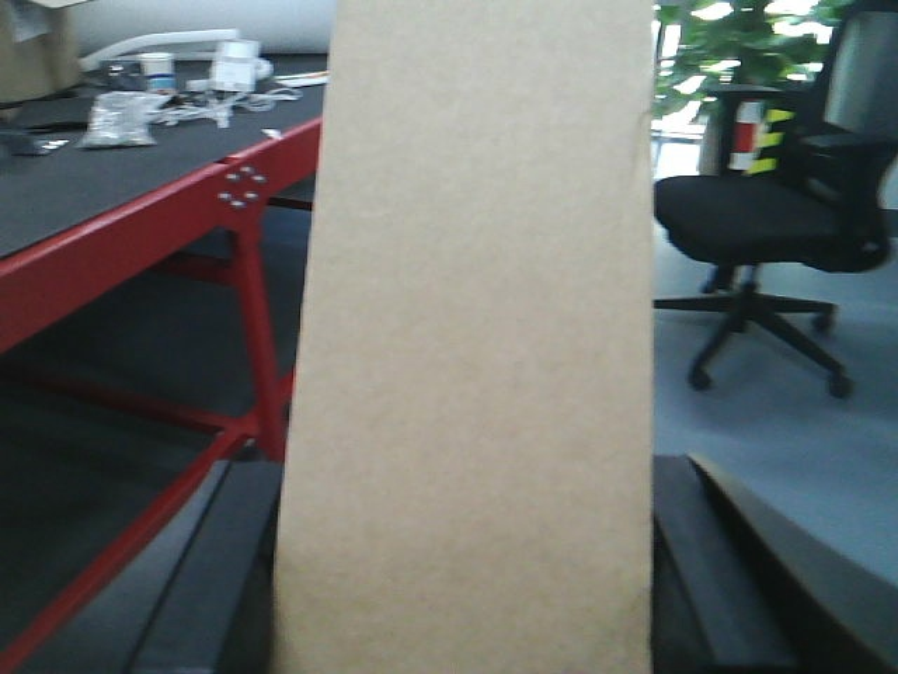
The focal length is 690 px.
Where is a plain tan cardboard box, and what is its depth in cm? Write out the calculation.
Pixel: (477, 353)
Opposite edges: (300, 335), (651, 338)
Size in the image = √((651 − 300)² + (338 − 335)²) = 351 px
True size ≈ 4.7 cm
Distance from the camera = focal length × true size / size in the image = 690 × 4.7 / 351 = 9.2 cm
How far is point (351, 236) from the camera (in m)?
0.095
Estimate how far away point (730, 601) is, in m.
0.078
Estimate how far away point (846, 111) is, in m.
1.909
